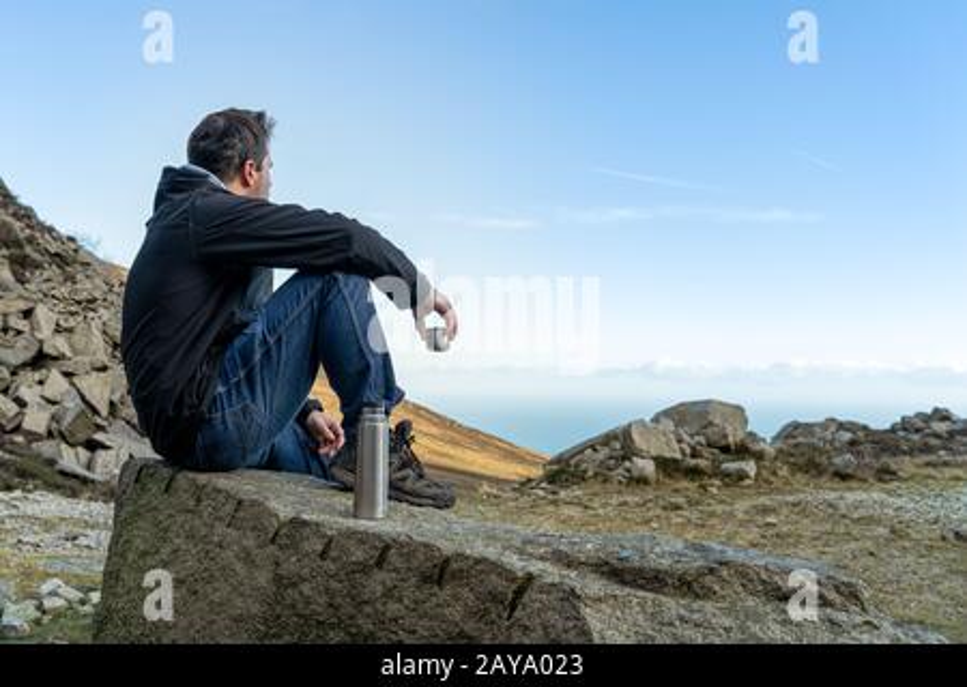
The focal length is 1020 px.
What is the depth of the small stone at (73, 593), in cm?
555.1
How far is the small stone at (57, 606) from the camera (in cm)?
532.4
